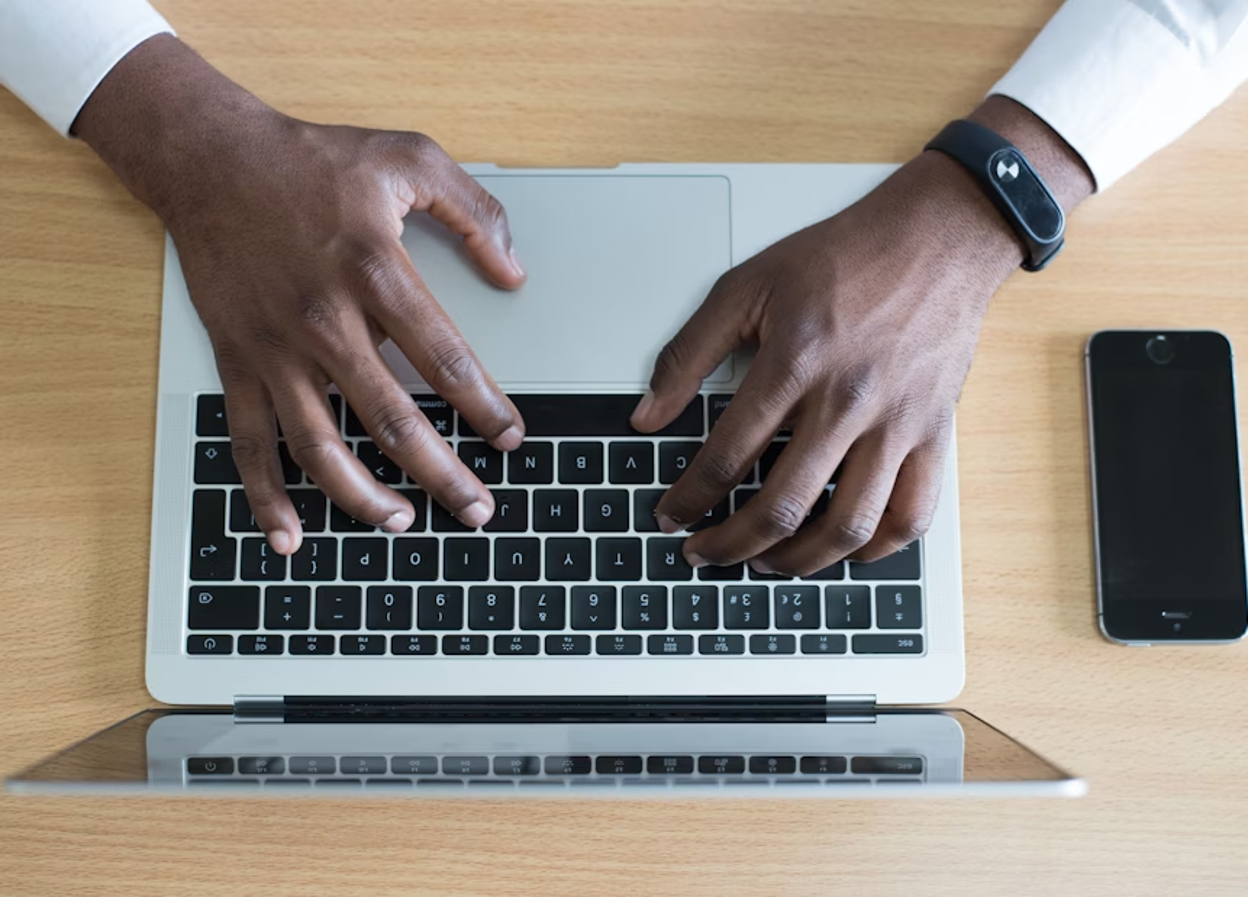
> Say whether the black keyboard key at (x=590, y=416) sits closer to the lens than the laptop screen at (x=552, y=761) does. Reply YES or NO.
NO
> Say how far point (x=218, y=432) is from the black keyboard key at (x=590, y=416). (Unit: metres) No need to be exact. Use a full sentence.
The segment joining point (x=218, y=432) and the black keyboard key at (x=590, y=416) has a length of 0.14 m.
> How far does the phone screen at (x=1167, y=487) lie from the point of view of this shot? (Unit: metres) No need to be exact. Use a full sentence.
The phone screen at (x=1167, y=487) lies at roughly 0.49 m from the camera.
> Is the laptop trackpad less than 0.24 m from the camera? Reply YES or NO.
NO
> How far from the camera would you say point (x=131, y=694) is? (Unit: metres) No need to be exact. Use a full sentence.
Seen from the camera, point (x=131, y=694) lies at a depth of 0.48 m.
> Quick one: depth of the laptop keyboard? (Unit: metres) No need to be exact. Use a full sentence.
In camera coordinates, the laptop keyboard has a depth of 0.48 m.
